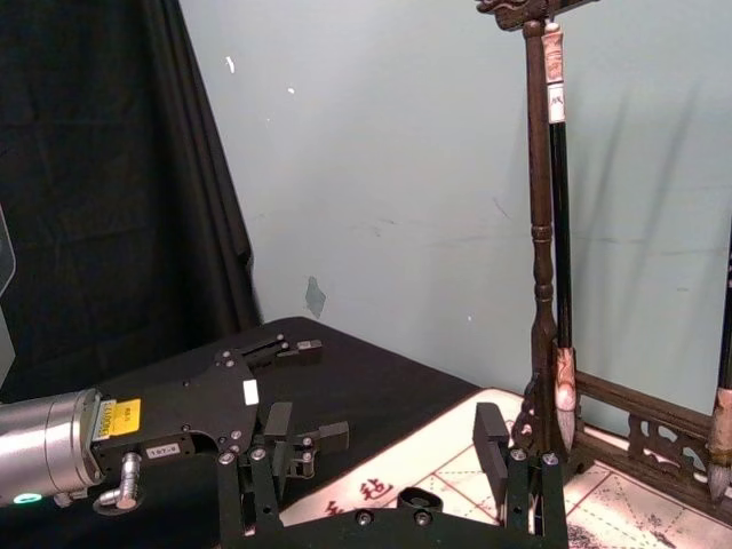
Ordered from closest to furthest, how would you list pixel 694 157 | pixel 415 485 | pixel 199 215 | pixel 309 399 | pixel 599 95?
1. pixel 694 157
2. pixel 599 95
3. pixel 415 485
4. pixel 309 399
5. pixel 199 215

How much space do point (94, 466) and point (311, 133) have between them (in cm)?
50.9

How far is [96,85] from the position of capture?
78.0 centimetres

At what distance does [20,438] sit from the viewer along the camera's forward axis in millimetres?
239

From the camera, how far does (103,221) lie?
31.83 inches

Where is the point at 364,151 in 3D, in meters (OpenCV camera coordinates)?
(0.001, -0.156, 0.568)

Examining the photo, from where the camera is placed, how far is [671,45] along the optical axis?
0.291 meters

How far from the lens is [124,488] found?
24.1 cm

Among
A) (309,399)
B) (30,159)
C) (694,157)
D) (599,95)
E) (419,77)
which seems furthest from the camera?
(30,159)

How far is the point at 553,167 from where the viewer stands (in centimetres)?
25.0

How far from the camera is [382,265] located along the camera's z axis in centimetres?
60.3

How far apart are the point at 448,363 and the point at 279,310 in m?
0.460

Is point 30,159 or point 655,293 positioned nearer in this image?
point 655,293

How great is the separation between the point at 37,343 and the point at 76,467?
645 millimetres

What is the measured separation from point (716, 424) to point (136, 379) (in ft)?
2.201

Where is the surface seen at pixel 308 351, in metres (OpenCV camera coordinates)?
(-0.040, 0.056, 0.327)

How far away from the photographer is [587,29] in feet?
1.072

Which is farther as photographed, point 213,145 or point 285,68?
point 213,145

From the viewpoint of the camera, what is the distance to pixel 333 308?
0.738m

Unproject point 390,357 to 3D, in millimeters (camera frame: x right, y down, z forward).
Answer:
(36, 110, 603)

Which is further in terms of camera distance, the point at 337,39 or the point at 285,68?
the point at 285,68

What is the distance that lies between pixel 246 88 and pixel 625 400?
0.725 metres

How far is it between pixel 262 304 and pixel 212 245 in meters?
0.171
